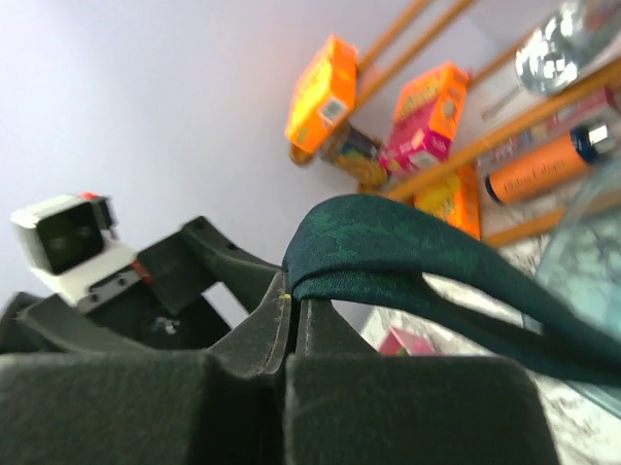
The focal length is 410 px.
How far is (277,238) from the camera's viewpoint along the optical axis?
2.430 ft

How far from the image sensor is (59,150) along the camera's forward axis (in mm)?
613

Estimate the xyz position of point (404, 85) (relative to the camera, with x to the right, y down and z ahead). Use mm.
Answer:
(155, -243, 663)

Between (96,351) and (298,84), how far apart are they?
1.920ft

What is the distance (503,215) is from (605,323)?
8.29 inches

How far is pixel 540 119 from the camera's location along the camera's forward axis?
425mm

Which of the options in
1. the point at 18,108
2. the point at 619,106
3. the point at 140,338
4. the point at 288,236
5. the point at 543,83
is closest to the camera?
the point at 140,338

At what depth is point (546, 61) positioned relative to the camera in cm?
40.5

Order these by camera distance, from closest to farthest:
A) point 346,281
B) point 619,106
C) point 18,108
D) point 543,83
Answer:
point 346,281, point 543,83, point 619,106, point 18,108

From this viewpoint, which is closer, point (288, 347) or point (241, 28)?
point (288, 347)

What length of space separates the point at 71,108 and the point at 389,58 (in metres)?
0.470

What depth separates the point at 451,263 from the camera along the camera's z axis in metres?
0.123

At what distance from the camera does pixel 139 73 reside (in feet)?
2.031

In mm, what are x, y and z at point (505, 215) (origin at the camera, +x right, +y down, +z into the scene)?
(289, -25, 592)

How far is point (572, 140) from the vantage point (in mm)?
475

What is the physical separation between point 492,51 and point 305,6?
0.317 metres

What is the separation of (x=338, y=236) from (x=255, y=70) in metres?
0.616

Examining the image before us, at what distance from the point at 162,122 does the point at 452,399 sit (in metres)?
0.686

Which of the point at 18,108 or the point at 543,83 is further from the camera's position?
the point at 18,108

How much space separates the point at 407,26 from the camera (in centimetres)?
49.2

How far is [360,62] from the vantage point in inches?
21.51

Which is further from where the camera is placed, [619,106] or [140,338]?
[619,106]

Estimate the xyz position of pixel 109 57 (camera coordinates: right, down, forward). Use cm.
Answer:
(-30.0, -26.2, 60.2)
